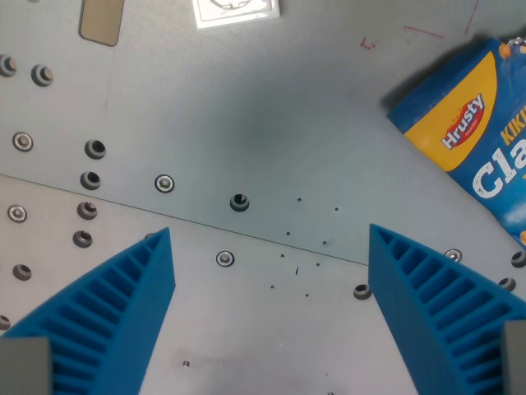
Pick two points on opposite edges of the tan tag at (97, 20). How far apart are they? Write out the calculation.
Physical span ≈ 3.4 cm
Endpoints: (80, 17), (120, 24)
Span in pixels = √((120 − 80)² + (24 − 17)²) = 41 px
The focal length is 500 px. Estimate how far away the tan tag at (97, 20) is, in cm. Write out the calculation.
Depth = focal length × physical span / span in pixels = 500 × 3.4 / 41 = 41.5 cm
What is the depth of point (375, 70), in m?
0.456
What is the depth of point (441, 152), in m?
0.461
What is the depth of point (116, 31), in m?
0.438
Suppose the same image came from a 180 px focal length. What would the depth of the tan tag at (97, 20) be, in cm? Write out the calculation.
Depth = focal length × physical span / span in pixels = 180 × 3.4 / 41 = 14.9 cm
